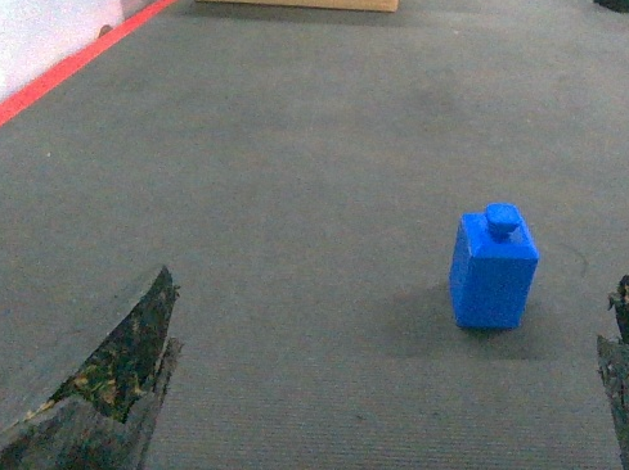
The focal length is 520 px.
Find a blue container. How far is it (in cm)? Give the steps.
Pixel: (495, 254)
Edges: (454, 260), (532, 273)
Apparent size = √((532 - 454)² + (273 - 260)²) = 79 px
Physical size ≈ 5.4 cm
Depth = focal length · physical size / apparent size = 520 · 5.4 / 79 = 35.5 cm
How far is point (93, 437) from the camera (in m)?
0.072
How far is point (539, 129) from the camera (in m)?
0.663
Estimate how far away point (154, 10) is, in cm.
108.9
